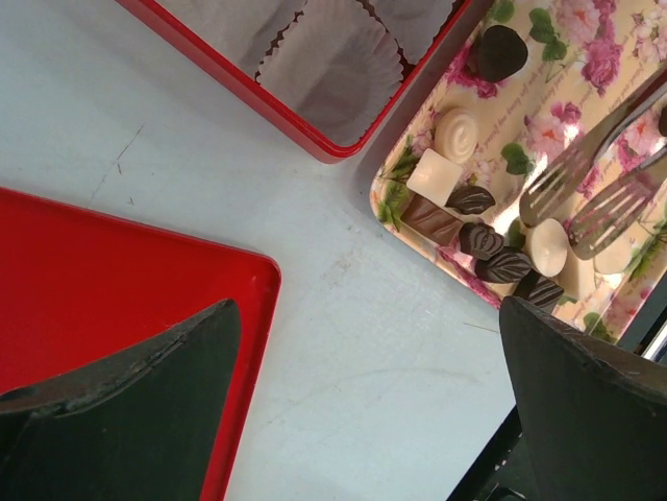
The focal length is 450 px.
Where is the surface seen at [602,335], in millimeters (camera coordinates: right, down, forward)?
(198, 63, 311)

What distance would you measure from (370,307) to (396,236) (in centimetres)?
5.2

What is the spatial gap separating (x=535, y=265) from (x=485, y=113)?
0.347ft

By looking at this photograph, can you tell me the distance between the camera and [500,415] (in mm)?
319

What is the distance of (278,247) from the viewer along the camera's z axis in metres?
0.285

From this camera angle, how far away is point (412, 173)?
0.280 metres

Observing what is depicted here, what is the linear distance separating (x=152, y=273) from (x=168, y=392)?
7.60 inches

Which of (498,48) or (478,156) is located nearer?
(498,48)

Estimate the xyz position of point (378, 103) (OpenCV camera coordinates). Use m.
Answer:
(0.028, -0.090, 0.274)

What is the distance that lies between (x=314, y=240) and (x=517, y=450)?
0.717 feet

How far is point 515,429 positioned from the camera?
0.322m

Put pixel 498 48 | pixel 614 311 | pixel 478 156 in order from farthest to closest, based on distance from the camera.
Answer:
pixel 614 311 > pixel 478 156 > pixel 498 48

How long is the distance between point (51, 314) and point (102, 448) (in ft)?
0.766

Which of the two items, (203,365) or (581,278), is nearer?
(203,365)

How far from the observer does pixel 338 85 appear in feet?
0.895

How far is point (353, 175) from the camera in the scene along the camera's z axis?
284 millimetres

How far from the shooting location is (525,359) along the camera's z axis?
119mm

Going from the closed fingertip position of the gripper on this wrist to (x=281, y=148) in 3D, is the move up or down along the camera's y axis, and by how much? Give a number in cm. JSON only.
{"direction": "up", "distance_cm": 8.0}

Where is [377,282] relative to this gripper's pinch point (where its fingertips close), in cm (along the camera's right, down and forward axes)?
(1.8, 0.3, 14.6)

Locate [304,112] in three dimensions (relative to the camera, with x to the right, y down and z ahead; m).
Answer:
(-0.017, -0.083, 0.272)

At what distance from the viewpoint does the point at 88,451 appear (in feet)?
0.241

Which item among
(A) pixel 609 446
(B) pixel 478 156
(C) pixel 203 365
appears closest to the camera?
(A) pixel 609 446

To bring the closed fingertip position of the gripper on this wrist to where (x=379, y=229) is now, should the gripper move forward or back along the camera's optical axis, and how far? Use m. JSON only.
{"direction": "forward", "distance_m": 0.142}

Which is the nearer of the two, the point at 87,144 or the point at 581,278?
the point at 87,144

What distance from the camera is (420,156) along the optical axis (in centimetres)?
28.5

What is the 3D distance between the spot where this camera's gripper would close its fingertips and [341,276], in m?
0.143

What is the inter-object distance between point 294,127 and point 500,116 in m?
0.143
